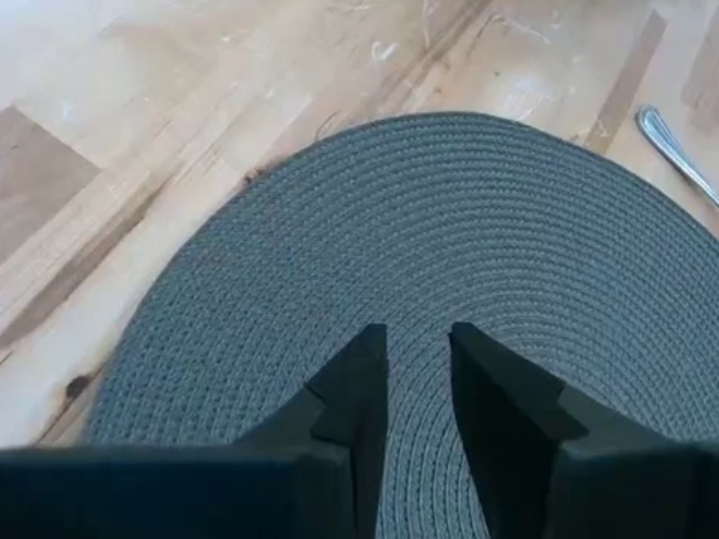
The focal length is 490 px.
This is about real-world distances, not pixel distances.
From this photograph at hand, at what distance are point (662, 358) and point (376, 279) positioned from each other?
0.150m

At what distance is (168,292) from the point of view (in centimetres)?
18.5

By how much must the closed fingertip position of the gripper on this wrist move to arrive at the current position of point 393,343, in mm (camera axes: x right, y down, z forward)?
(0, 12, 92)

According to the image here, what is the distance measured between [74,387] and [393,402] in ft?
0.380

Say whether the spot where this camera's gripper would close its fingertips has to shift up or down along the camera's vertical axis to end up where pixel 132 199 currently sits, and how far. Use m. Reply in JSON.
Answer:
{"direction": "up", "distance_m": 0.046}

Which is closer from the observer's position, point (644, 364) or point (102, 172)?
point (102, 172)

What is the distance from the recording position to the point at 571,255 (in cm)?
23.5

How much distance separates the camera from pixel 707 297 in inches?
9.84

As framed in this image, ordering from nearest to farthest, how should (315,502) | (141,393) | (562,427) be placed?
(315,502) < (562,427) < (141,393)

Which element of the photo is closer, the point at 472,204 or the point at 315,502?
the point at 315,502

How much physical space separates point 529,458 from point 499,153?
7.88 inches

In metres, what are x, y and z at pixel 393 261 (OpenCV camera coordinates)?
(0.015, -0.004, 0.211)

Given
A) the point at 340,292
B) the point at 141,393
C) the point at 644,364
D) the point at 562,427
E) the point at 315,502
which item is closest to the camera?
the point at 315,502

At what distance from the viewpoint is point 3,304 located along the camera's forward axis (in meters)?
0.170

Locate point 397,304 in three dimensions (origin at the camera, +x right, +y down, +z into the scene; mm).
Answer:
(16, 15, 206)

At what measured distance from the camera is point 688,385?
0.760 feet

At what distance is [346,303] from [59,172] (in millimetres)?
122

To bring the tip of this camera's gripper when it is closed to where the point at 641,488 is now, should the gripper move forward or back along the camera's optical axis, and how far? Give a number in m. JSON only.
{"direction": "back", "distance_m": 0.066}

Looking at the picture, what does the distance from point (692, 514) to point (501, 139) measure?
0.746 ft

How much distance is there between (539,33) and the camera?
27.7 cm

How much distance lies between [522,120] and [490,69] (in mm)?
33

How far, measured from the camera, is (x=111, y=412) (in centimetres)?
17.0

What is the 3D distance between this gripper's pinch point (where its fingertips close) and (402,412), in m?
0.094

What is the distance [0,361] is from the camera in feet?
0.544

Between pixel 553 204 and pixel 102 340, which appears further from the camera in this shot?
pixel 553 204

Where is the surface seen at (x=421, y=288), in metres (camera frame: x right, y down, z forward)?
(0.027, 0.008, 0.211)

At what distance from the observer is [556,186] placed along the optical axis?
0.245 metres
